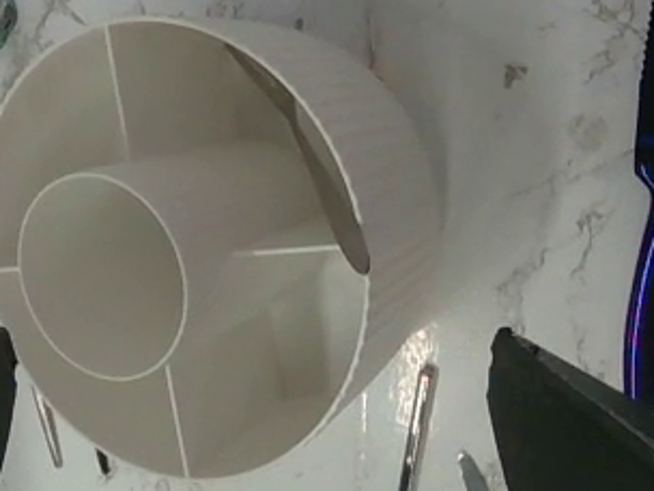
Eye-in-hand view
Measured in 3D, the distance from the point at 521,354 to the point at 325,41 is one hundred eighty-six millimetres.
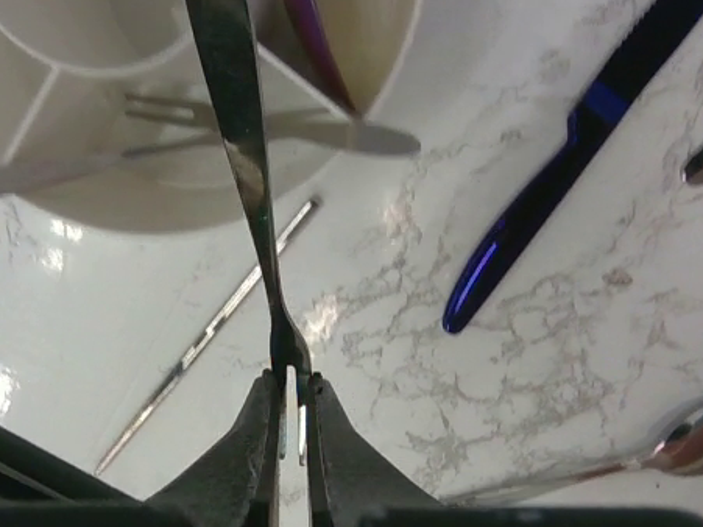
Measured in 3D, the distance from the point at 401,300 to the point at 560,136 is ninety-five millimetres.
